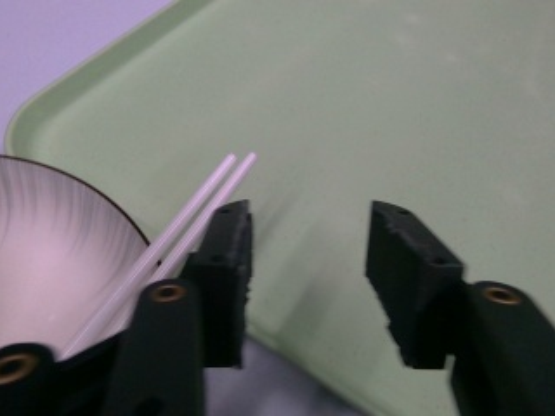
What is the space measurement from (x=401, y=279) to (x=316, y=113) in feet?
0.442

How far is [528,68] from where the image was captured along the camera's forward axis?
0.229 metres

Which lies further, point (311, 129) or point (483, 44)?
point (483, 44)

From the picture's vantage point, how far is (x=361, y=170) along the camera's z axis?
0.594 ft

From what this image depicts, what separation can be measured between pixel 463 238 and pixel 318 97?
10.3cm

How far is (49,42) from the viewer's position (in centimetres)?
22.3

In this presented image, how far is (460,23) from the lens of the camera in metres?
0.251

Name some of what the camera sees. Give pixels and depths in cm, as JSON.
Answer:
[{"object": "plate", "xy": [6, 250], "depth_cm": 14.3}, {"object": "chopsticks", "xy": [203, 196], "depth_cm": 16.8}]

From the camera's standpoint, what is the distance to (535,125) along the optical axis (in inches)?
8.00

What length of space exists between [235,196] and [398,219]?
9.3 centimetres

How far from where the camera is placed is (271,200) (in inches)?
6.68

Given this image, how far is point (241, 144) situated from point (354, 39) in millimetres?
111

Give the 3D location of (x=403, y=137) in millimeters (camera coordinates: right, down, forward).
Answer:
(65, -36, 193)

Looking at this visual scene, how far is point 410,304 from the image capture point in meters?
0.077

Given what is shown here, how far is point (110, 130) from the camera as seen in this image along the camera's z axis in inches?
7.30

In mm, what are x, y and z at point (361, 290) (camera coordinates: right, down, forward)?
(33, 33, 150)
